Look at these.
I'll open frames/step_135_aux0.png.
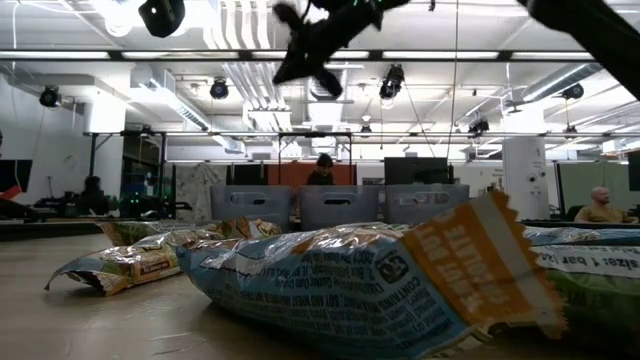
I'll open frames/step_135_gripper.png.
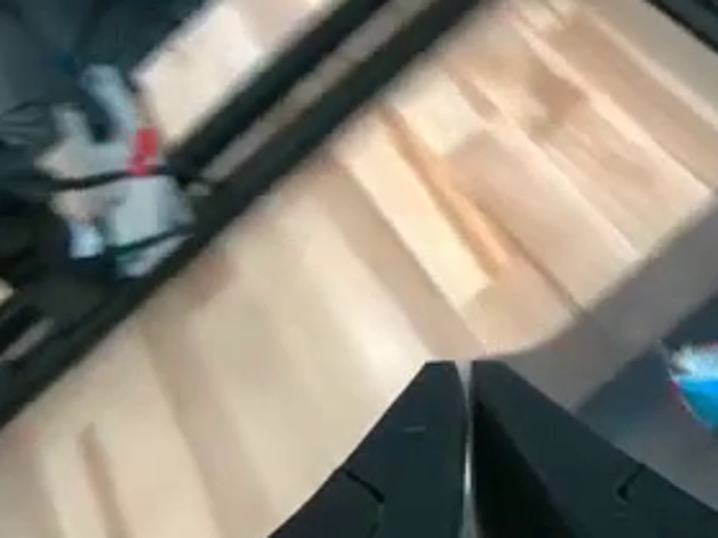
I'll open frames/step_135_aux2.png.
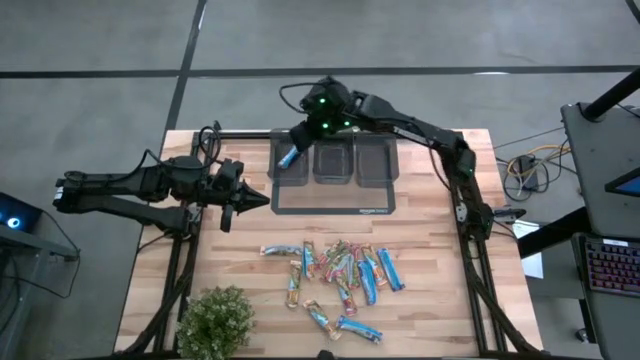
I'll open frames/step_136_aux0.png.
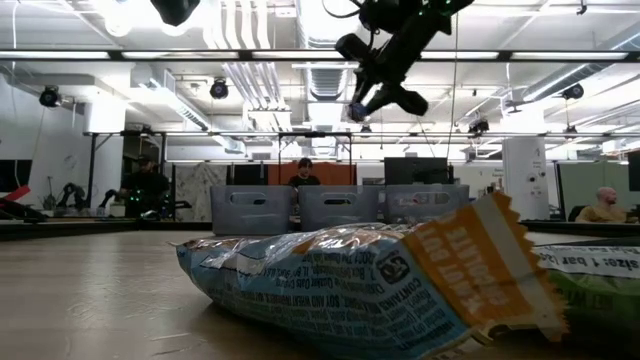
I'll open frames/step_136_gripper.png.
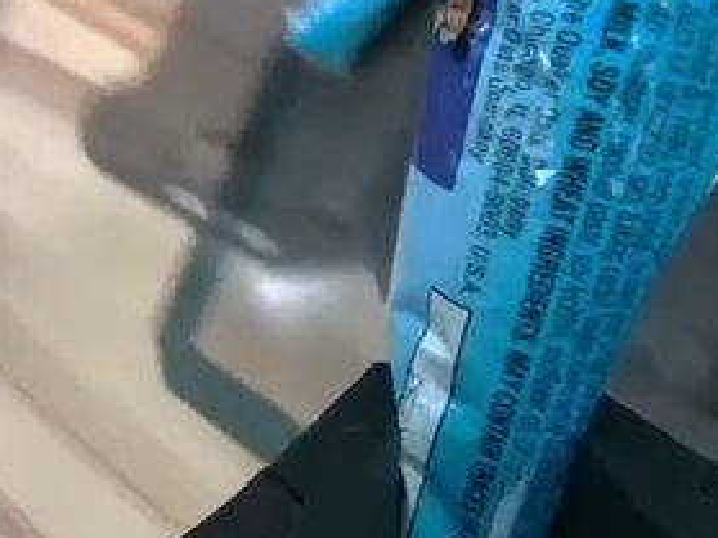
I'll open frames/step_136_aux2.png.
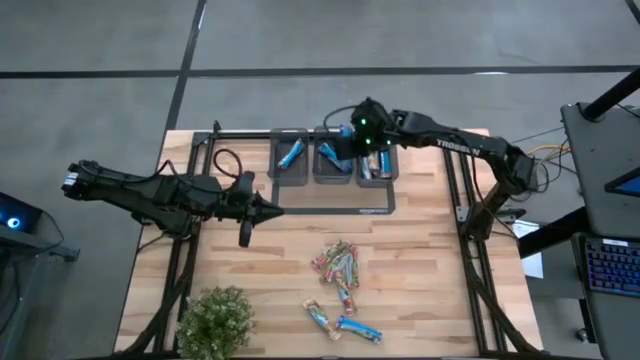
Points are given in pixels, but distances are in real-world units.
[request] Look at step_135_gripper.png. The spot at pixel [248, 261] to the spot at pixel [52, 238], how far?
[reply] Approximately 11.3 centimeters.
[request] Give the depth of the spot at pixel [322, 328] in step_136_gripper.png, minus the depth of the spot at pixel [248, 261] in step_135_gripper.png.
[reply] -14.8 centimeters.
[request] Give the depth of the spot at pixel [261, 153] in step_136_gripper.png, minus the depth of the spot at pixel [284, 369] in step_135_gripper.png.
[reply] -7.7 centimeters.
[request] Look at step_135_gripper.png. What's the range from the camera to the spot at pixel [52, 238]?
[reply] Approximately 49.4 centimeters.
